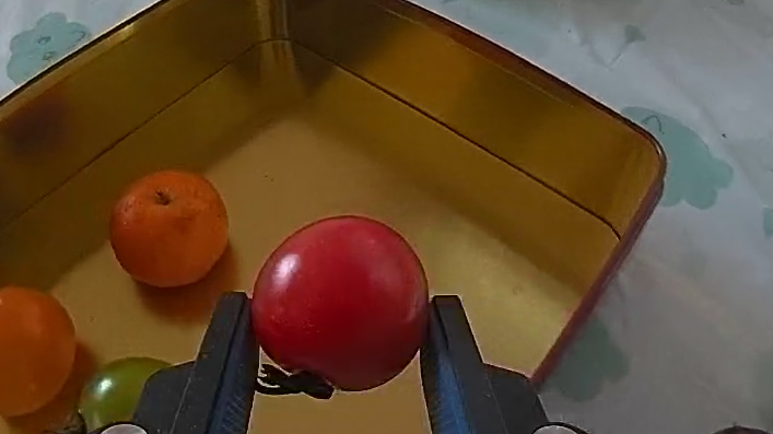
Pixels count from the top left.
Starting at the red tomato at <341, 301> and applying the offset to the green tomato at <117, 388> twice, on which side of the green tomato at <117, 388> do you land, left or right? left
Scanning the image column by column from right to left, which do you reach first, the green tomato at <117, 388> or the red tomato at <341, 301>? the red tomato
